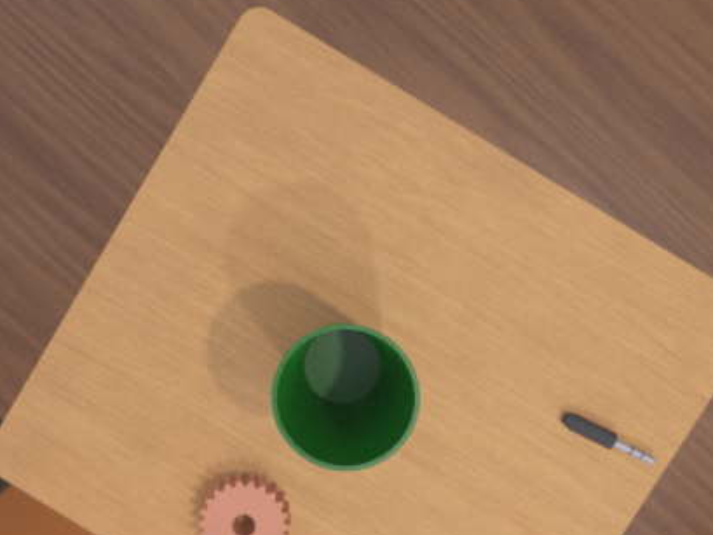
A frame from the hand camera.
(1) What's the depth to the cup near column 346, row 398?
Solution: About 515 mm.
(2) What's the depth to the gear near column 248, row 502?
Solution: About 499 mm.
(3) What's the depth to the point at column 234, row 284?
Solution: About 512 mm.
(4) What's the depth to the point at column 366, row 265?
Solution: About 515 mm.
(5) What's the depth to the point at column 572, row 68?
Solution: About 514 mm.
